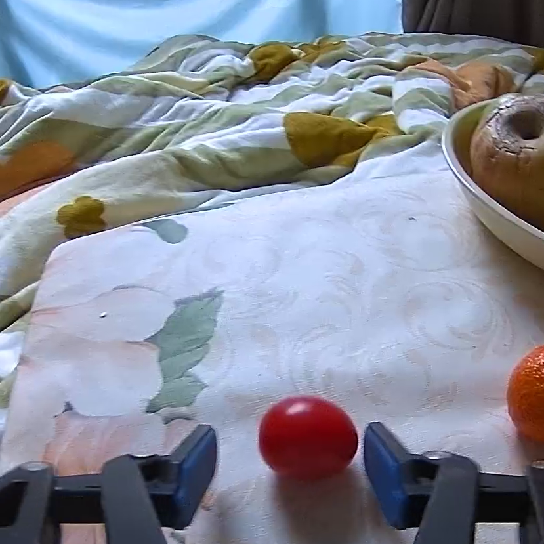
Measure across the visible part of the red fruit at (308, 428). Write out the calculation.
Actual size ≈ 2.7 cm
Opposite edges: (308, 396), (308, 480)
Size in pixels = 480 − 396 = 84 px
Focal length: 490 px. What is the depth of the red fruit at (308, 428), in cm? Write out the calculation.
Distance from the camera = focal length × actual size ÷ size in pixels = 490 × 2.7 ÷ 84 = 15.8 cm
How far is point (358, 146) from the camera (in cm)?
61.5
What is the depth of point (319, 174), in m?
0.612
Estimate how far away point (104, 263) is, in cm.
25.0
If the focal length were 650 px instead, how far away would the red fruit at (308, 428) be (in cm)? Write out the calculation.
Distance from the camera = focal length × actual size ÷ size in pixels = 650 × 2.7 ÷ 84 = 20.9 cm
